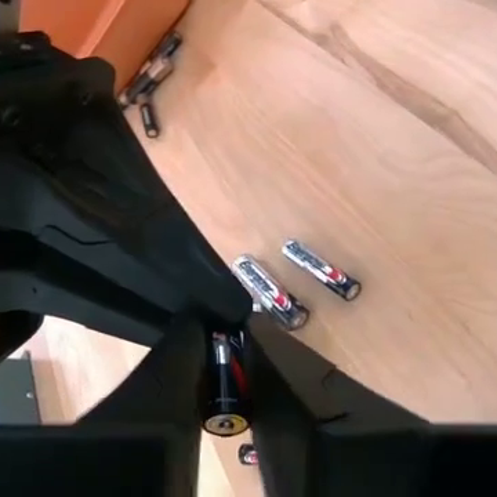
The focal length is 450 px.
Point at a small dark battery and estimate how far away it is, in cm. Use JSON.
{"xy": [224, 413], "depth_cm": 8.8}
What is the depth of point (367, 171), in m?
0.22
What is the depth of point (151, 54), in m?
0.38
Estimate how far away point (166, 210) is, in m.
0.13
